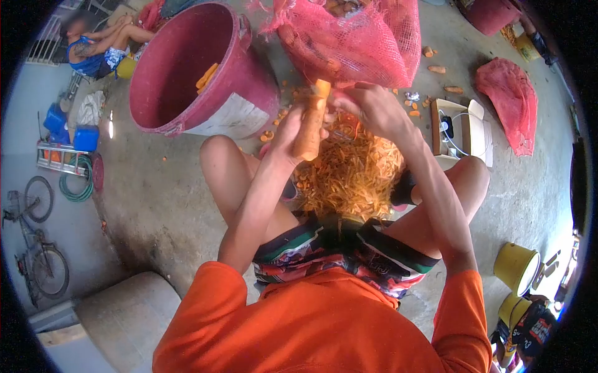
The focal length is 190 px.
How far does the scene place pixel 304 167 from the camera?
0.83 metres

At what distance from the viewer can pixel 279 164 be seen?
0.33 metres

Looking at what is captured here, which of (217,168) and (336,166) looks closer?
(217,168)

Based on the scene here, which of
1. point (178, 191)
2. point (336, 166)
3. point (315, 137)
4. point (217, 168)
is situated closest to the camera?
point (315, 137)

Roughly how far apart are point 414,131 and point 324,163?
52.1cm

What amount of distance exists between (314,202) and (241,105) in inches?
19.83

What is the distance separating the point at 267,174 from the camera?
328 millimetres

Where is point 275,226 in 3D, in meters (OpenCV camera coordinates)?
(-0.036, 0.088, 0.419)

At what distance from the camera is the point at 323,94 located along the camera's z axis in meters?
0.29

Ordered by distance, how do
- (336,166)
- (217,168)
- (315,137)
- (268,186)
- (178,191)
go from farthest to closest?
(178,191) → (336,166) → (217,168) → (268,186) → (315,137)

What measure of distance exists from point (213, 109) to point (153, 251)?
4.204 ft

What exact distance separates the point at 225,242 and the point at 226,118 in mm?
369

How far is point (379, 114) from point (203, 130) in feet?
1.60

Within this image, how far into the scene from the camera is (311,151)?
29.8cm

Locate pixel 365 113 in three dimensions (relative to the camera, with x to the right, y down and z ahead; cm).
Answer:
(12.4, -12.5, 29.2)

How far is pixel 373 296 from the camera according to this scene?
0.34 metres

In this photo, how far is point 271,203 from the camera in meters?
0.36

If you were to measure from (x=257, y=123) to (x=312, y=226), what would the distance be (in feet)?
1.55

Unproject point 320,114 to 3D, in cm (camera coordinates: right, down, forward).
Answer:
(4.6, -11.8, 29.5)

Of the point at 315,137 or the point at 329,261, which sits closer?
the point at 315,137

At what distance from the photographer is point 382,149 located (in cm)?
64.6

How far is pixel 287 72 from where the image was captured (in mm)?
927
